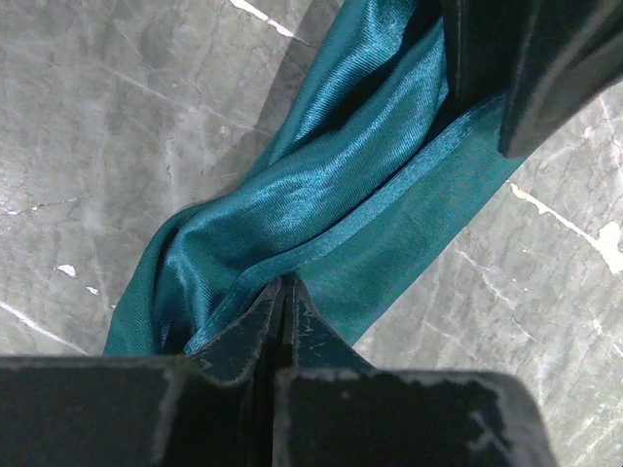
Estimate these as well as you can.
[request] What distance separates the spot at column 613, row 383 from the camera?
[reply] 8.9 inches.
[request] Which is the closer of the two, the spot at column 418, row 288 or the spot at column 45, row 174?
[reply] The spot at column 45, row 174.
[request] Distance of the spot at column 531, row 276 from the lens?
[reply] 7.3 inches.
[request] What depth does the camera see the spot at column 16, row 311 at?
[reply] 5.4 inches.
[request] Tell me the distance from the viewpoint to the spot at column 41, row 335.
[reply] 5.6 inches.
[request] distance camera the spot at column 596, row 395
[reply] 8.9 inches.
